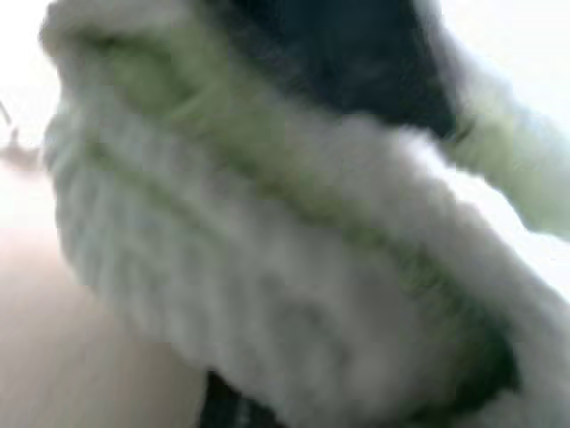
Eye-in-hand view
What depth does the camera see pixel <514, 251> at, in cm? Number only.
7.3

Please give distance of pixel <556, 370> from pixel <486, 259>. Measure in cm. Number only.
2.7

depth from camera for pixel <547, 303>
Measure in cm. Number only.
7.3

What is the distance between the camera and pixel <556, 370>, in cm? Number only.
7.4

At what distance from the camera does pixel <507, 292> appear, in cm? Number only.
7.4

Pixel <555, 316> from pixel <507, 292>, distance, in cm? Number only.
1.1

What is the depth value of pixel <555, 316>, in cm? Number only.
7.3

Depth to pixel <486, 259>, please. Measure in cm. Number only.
7.5

